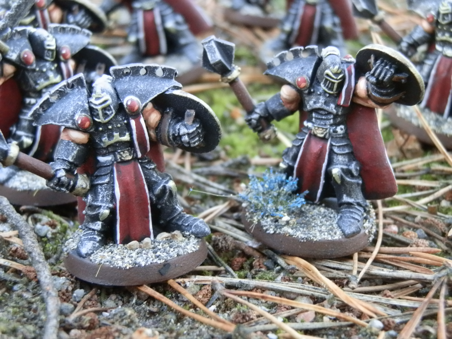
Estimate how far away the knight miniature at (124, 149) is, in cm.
13.9
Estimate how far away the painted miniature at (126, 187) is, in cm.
13.9
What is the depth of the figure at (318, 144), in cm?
14.9
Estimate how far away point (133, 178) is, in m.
0.126
